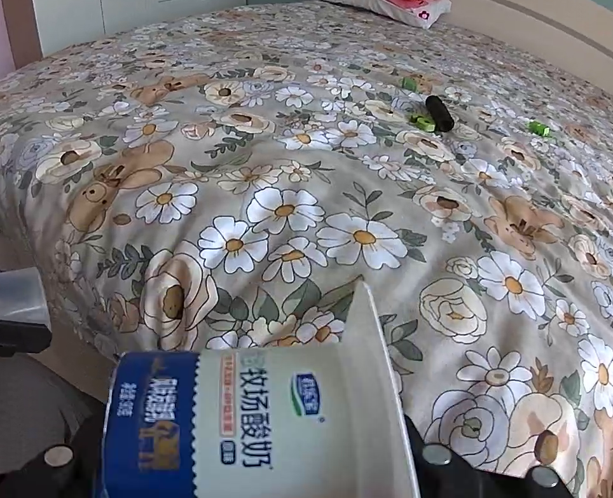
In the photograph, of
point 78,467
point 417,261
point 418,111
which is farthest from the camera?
point 418,111

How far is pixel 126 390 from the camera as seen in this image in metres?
0.072

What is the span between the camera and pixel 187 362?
80mm

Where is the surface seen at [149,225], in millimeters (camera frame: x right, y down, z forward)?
(-149, -24, 350)

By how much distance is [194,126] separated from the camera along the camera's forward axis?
482mm

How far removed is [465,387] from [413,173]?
284mm

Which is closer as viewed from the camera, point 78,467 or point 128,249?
point 78,467

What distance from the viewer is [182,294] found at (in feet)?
1.057

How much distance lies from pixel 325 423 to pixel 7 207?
56.2 centimetres

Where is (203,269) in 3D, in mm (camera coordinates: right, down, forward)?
(-87, 17, 323)

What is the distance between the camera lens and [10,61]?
5.724ft

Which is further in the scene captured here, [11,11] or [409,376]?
[11,11]

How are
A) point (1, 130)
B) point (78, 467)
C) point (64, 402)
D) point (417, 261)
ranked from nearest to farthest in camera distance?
point (78, 467), point (417, 261), point (64, 402), point (1, 130)

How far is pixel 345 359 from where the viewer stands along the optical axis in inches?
3.43

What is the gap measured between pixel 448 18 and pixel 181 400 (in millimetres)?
2274

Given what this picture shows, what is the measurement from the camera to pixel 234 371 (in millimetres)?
80

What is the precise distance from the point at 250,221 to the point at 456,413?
0.793ft

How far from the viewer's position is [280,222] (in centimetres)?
35.8

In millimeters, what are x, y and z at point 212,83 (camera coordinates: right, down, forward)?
(-152, -290, 620)

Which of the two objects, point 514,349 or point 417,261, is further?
point 417,261

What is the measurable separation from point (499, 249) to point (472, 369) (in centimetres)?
15.8

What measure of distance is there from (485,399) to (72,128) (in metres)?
0.611

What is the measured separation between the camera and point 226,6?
93.34 inches
